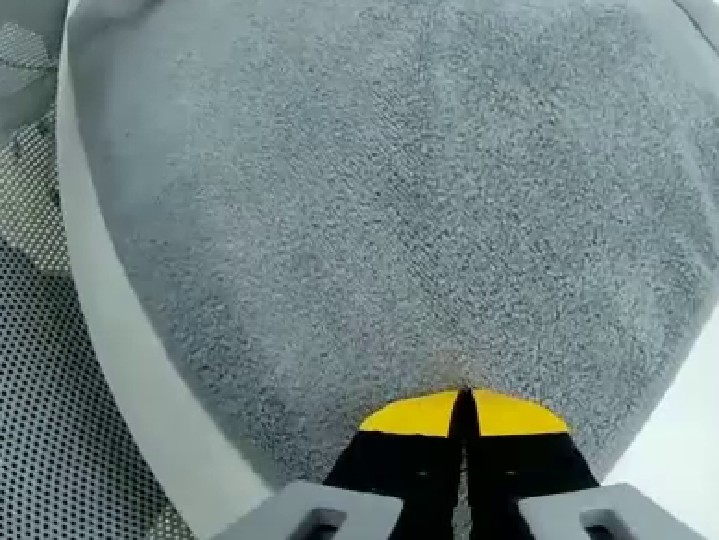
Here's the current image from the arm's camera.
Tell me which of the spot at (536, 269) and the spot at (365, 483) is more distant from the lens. The spot at (536, 269).
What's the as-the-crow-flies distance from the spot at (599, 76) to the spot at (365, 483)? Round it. 18 cm.
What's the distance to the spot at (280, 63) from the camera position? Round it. 14 cm.
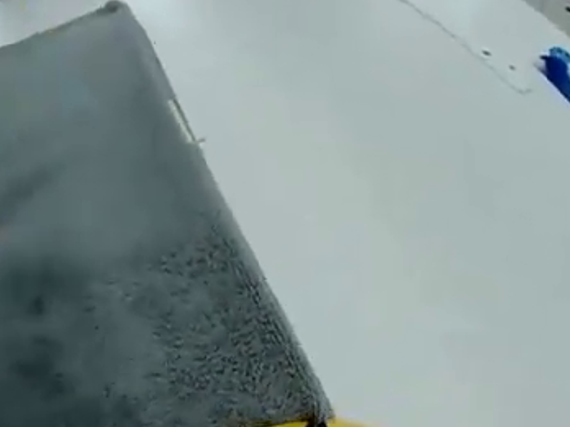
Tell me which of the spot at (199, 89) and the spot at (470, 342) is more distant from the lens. The spot at (199, 89).
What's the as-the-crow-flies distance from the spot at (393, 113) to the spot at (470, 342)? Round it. 15 cm.
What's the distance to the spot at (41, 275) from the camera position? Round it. 12 cm.
